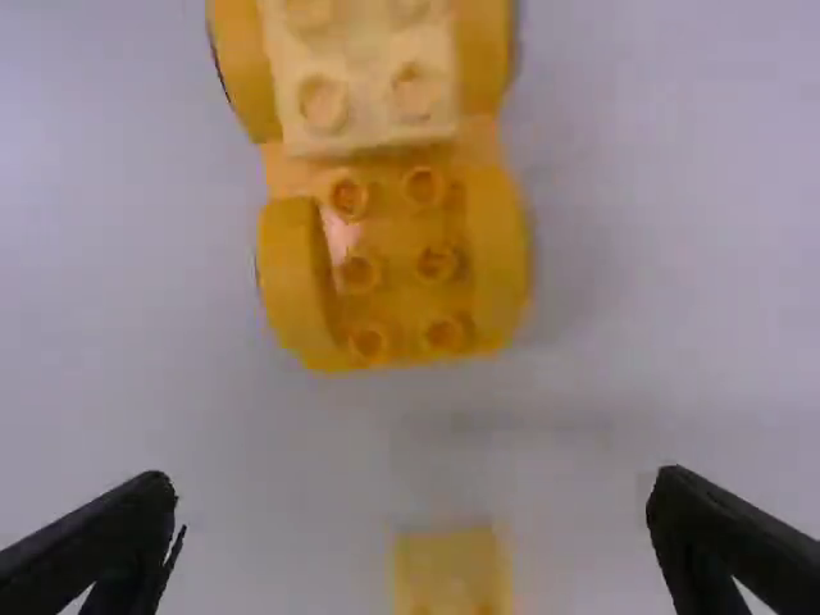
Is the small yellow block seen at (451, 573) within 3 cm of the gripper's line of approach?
Nope.
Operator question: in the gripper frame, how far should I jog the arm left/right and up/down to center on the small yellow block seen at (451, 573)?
Right: 1.0 cm, down: 5.3 cm.
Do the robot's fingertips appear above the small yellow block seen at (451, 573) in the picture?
Yep.
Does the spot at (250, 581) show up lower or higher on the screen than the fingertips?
Lower.
